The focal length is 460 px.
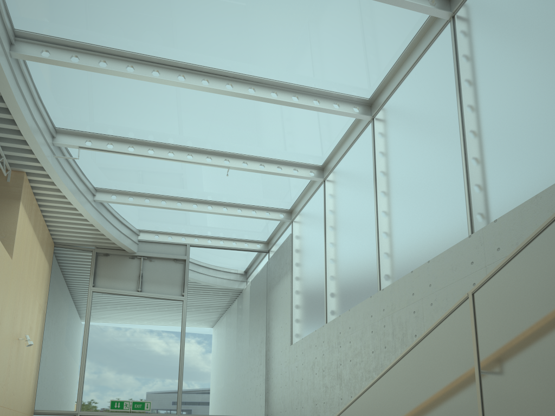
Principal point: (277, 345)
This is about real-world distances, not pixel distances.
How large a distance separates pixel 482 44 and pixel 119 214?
7324 mm

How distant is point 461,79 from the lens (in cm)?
466

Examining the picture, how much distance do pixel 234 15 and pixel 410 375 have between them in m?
4.71

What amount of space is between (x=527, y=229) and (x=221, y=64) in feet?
13.8

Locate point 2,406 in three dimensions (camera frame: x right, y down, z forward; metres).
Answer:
(-4.03, 0.89, 6.74)

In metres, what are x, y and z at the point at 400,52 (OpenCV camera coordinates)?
(1.50, -3.58, 5.62)

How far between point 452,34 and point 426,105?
2.25ft

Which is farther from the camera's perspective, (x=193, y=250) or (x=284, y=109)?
(x=193, y=250)

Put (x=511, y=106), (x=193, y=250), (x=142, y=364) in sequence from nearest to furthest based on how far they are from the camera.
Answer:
(x=511, y=106)
(x=142, y=364)
(x=193, y=250)

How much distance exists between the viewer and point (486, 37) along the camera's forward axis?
4.35 m

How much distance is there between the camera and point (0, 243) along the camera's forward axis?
6.06 meters

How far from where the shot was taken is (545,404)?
1.59m

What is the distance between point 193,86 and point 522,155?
13.0 ft

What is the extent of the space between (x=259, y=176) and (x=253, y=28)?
3.16 m

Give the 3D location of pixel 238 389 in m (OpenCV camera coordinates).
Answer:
(-0.88, 0.98, 10.34)

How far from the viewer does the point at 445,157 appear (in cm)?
481

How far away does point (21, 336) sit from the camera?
7.57 meters

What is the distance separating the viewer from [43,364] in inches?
363

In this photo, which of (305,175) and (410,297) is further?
(305,175)

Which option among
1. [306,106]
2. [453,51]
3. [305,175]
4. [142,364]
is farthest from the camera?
[142,364]

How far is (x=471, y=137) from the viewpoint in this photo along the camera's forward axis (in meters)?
4.45

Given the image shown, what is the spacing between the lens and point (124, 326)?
986cm

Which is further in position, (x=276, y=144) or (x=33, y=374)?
(x=33, y=374)
